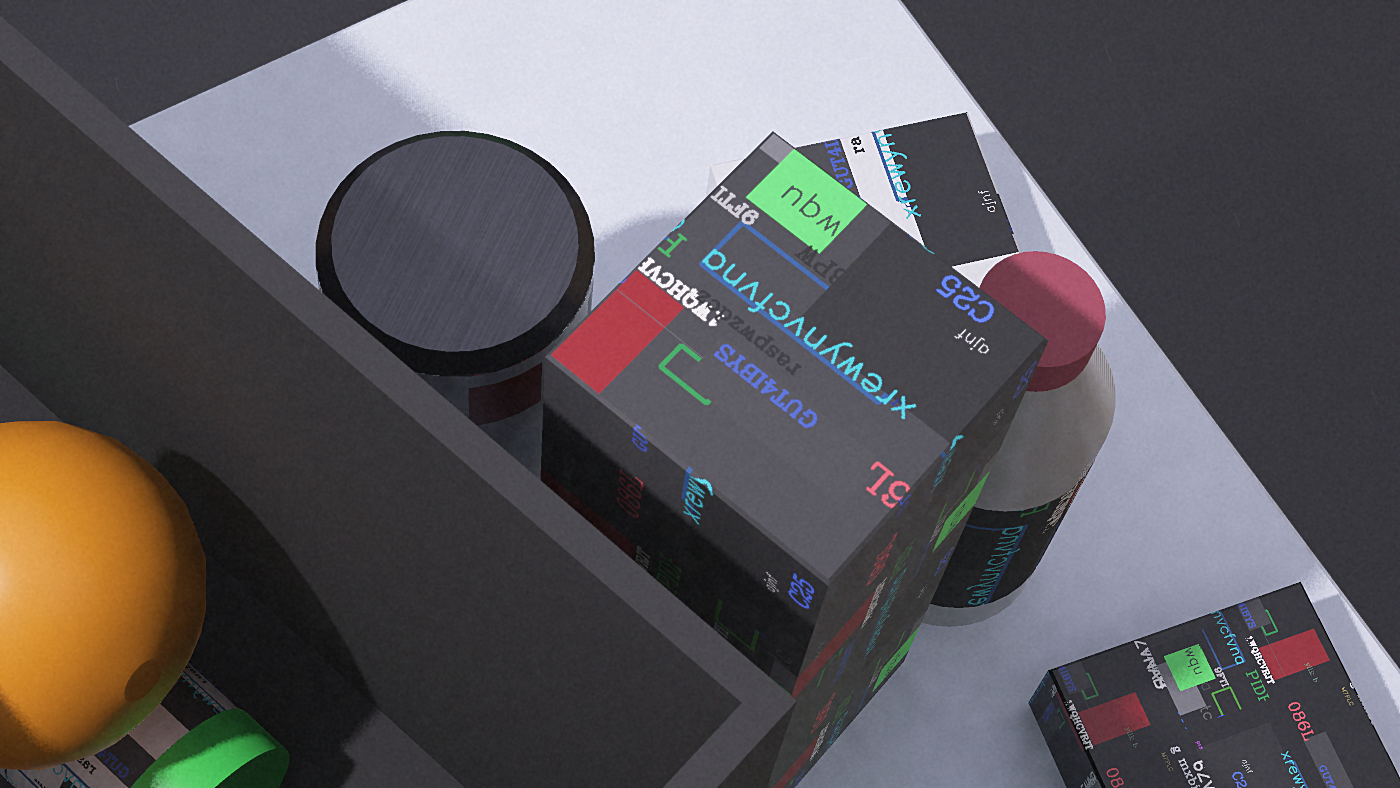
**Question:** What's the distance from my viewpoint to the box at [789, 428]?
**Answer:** 0.478 metres.

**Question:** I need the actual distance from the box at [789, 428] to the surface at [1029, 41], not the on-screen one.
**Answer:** The distance is about 1.290 metres.

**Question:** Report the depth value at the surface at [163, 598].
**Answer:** The camera is 0.542 metres from the surface at [163, 598].

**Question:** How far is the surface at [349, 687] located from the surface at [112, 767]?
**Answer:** It's about 0.081 metres.

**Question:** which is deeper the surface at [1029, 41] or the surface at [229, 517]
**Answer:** The farther one is the surface at [1029, 41].

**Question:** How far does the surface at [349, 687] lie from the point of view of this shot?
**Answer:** That's 0.650 metres.

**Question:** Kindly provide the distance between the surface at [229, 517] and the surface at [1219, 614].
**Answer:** Best guess: 0.261 metres.

